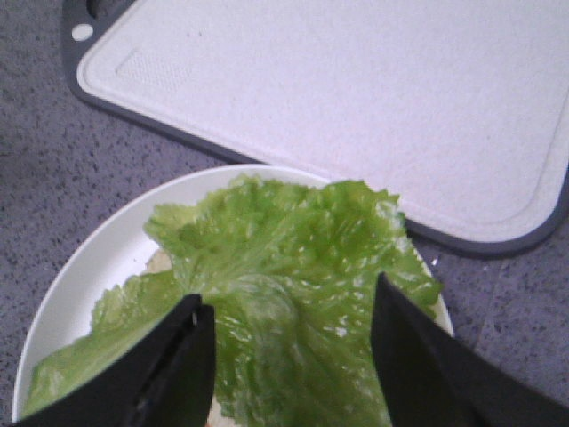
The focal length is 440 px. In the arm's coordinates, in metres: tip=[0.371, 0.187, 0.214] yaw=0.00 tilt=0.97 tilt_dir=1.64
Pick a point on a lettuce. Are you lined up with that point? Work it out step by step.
Lettuce: pixel (284, 294)
Going straight down, the gripper lands at: (309, 371)
Gap right in the image ≈ -0.008 m
Gap up in the image ≈ 0.027 m
Image right, in the arm's axes = (cos(yaw), sin(yaw)) = (cos(0.00), sin(0.00)) = (1.000, 0.000)
Image up, in the arm's axes = (-sin(yaw), cos(yaw)) = (0.000, 1.000)
Move = gap right * image right + gap up * image up = -0.008 * (1.000, 0.000) + 0.027 * (0.000, 1.000) = (-0.008, 0.027) m
New position = tip + move = (0.371, 0.187) + (-0.008, 0.027) = (0.363, 0.214) m
Length of the move = sqrt((-0.008)^2 + 0.027^2) = 0.028 m
Lined up (within 0.02 m)? 0.028 >= 0.02, so no
